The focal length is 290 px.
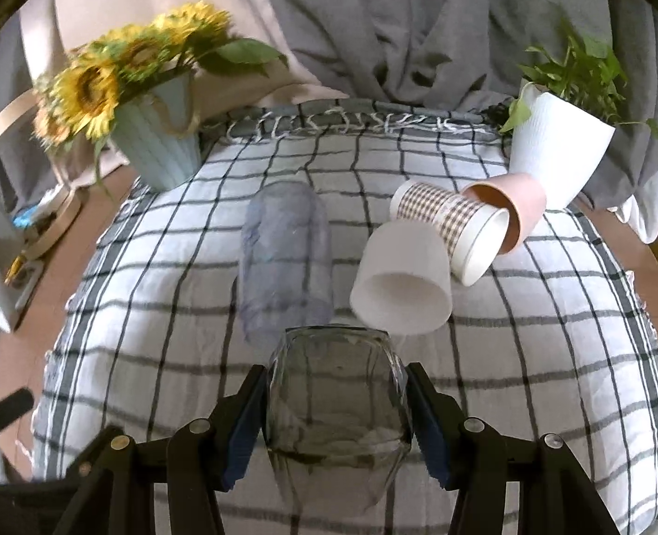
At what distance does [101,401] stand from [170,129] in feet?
1.05

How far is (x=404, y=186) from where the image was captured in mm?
243

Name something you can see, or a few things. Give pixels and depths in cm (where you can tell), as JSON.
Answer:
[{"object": "clear bluish glass", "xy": [285, 256]}, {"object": "sunflower pot", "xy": [159, 149], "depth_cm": 30.9}, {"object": "white plant pot", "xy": [560, 140]}, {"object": "checked cloth", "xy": [145, 312], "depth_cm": 23.0}, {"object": "smoky clear glass cup", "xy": [336, 405]}, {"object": "checked paper cup", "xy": [453, 228], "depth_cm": 20.0}]

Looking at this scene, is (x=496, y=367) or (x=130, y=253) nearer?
(x=496, y=367)

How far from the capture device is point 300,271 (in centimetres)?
17.3

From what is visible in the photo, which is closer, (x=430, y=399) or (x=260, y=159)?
(x=430, y=399)

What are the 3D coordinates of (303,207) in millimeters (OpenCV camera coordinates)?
(-18, -42, 199)

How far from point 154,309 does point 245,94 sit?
381 mm

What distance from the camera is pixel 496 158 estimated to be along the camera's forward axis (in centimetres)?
36.9

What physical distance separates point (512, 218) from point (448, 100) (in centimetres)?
28.6

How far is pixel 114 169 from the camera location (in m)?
0.48

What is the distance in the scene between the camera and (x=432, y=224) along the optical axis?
21.4 centimetres

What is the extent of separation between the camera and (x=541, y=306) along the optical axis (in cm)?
20.7

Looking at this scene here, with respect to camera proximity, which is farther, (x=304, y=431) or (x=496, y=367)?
(x=496, y=367)

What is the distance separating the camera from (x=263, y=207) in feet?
0.65

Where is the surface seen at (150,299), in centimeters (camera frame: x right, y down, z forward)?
(-17.4, 2.7, 23.9)

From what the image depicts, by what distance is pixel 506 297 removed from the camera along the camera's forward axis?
217mm

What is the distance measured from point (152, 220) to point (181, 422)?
0.868ft
